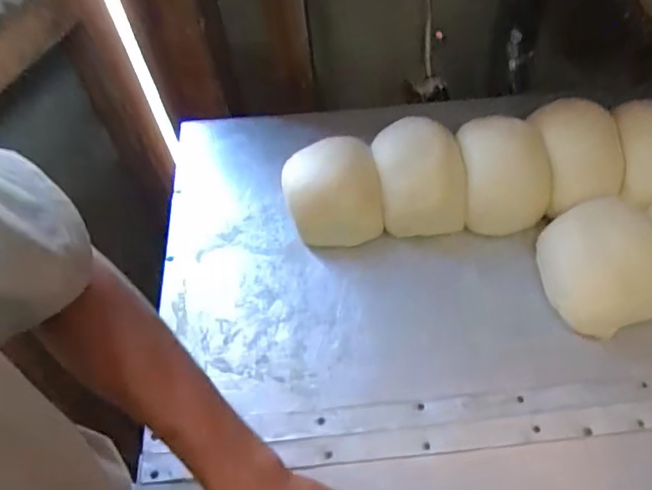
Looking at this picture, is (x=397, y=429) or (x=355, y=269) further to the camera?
(x=355, y=269)

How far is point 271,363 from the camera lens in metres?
0.527

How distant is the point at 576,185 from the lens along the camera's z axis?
1.869 ft

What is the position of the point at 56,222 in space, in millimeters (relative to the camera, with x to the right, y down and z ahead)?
(-162, -13, 331)

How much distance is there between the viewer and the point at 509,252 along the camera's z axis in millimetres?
574

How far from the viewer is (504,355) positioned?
515 millimetres

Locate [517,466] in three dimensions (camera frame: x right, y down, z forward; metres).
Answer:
(0.165, 0.191, 0.451)

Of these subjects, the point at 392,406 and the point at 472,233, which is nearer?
the point at 392,406

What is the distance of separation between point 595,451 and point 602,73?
1.610ft

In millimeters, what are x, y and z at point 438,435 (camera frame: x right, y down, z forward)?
(102, 171, 473)

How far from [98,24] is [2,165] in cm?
37.5

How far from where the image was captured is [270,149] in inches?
26.55

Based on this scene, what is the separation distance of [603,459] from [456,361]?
150mm

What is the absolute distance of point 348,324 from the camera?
551 millimetres

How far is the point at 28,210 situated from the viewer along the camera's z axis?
12.30 inches

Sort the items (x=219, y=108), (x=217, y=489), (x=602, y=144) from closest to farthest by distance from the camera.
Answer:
(x=217, y=489)
(x=602, y=144)
(x=219, y=108)

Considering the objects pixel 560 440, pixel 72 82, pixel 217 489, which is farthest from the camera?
pixel 72 82

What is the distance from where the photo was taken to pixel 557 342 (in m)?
0.516

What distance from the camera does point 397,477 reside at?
45.5cm

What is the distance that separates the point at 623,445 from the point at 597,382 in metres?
0.058

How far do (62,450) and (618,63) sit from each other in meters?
0.731

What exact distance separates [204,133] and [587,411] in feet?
1.859

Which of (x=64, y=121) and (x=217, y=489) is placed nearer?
(x=217, y=489)
